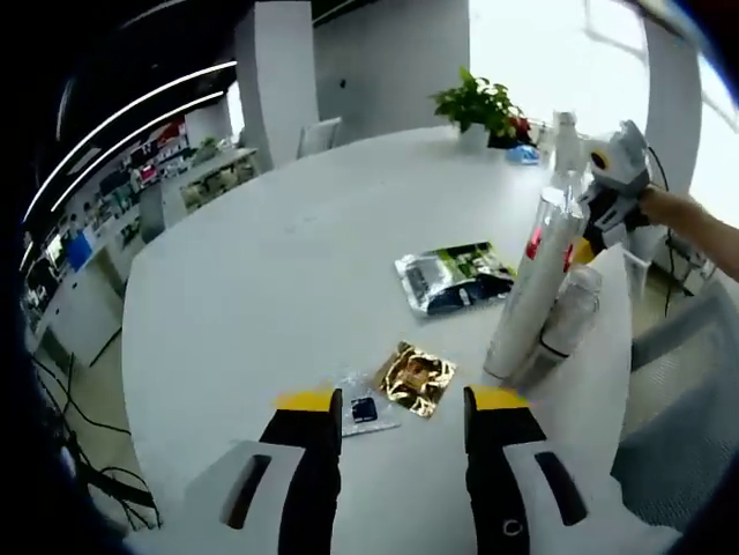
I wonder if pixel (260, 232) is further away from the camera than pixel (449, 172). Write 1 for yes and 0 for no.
0
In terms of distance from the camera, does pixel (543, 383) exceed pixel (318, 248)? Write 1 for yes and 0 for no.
0
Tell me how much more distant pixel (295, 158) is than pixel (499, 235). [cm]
188.4 cm.
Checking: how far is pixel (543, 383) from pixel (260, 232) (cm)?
53.3 cm.
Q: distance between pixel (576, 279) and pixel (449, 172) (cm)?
59.5 cm.
